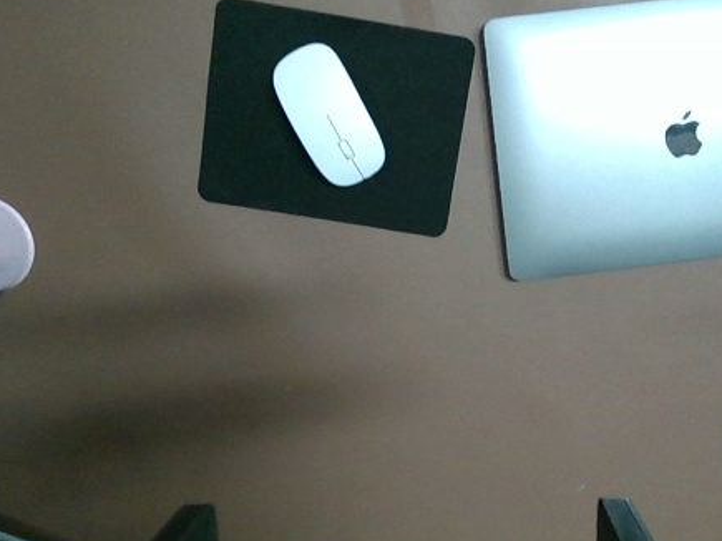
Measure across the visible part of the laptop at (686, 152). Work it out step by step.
True size ≈ 20.8 cm
Opposite edges: (669, 0), (698, 257)
Size in pixels = sqrt((698 - 669)^2 + (257 - 0)^2) = 259 px
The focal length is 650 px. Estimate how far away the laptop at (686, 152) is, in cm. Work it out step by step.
Distance from the camera = focal length * true size / size in pixels = 650 * 20.8 / 259 = 52.2 cm
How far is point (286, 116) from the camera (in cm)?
51.5
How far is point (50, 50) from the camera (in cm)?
50.1
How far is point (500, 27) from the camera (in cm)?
50.0
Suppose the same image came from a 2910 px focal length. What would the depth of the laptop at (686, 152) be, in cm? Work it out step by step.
Distance from the camera = focal length * true size / size in pixels = 2910 * 20.8 / 259 = 233.7 cm
